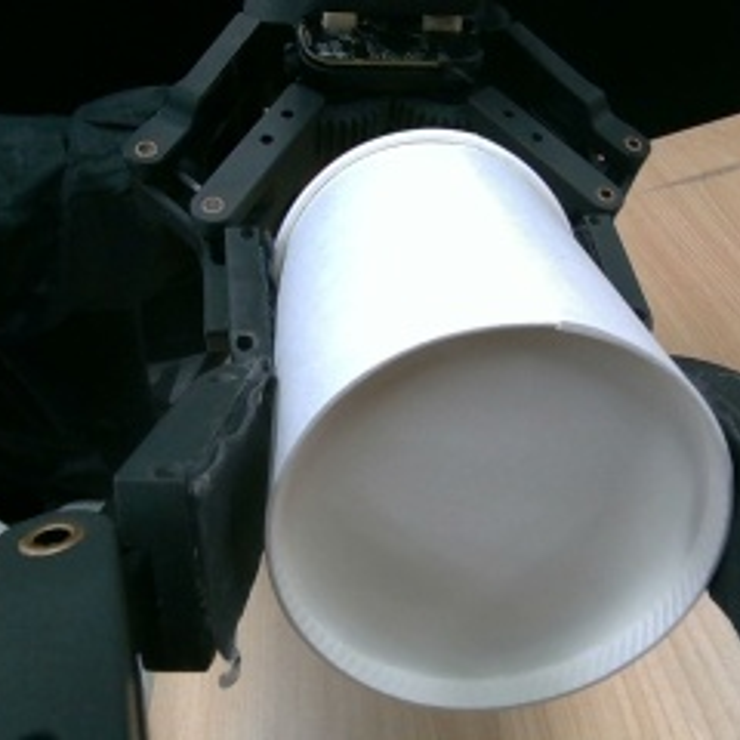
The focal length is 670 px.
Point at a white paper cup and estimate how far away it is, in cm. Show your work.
Pixel: (501, 501)
Opposite edges: (279, 413), (716, 428)
Apparent size = √((716 − 279)² + (428 − 413)²) = 437 px
Real size ≈ 4.9 cm
Depth = focal length × real size ÷ apparent size = 670 × 4.9 ÷ 437 = 7.5 cm
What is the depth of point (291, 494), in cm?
7.5
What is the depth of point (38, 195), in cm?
29.5
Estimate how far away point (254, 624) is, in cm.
28.0
